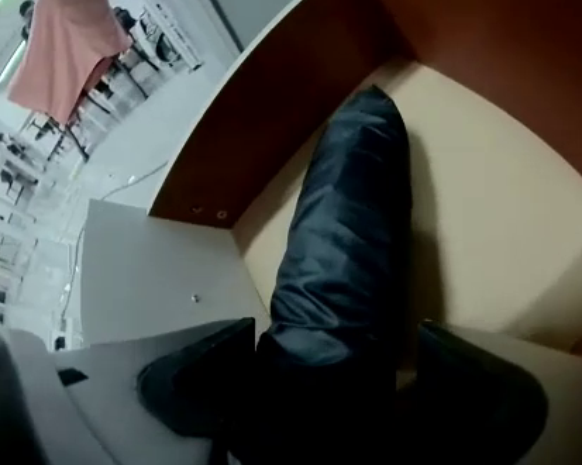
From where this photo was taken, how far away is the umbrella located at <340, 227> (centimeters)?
10.4 centimeters
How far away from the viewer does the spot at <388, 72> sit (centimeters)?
16.7 centimeters
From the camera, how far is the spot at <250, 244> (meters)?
0.234 meters
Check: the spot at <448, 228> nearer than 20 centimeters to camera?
yep
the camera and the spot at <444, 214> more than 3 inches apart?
yep
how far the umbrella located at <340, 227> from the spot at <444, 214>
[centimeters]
7.9 centimeters
